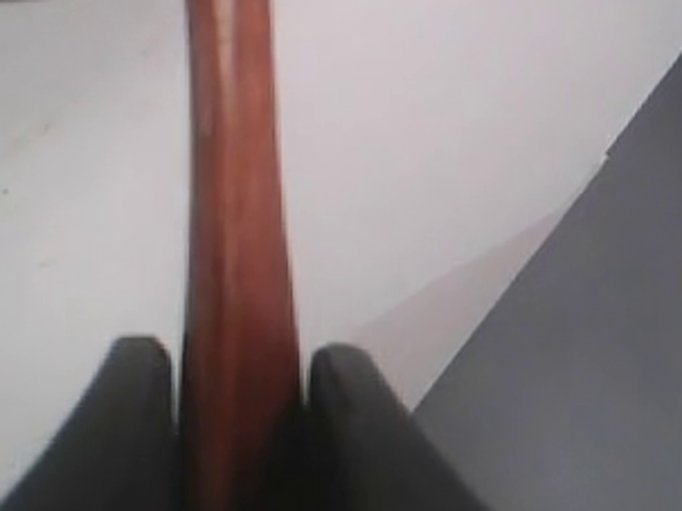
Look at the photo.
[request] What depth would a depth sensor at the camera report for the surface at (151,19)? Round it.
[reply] The surface at (151,19) sits about 10 in away.
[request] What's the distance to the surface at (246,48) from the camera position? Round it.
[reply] Around 4 in.
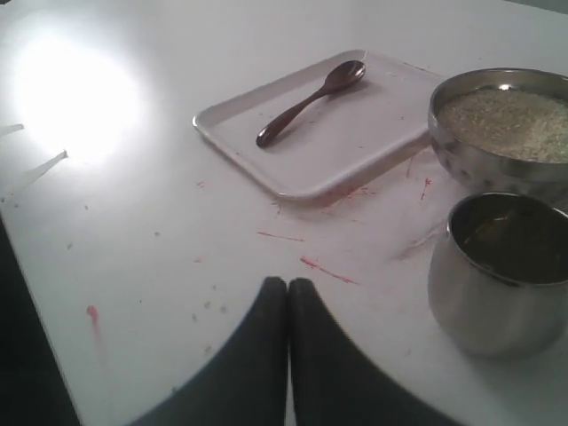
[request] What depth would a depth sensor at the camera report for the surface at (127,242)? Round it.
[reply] The surface at (127,242) sits about 13 in away.
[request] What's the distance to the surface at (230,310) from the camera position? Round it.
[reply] Around 11 in.
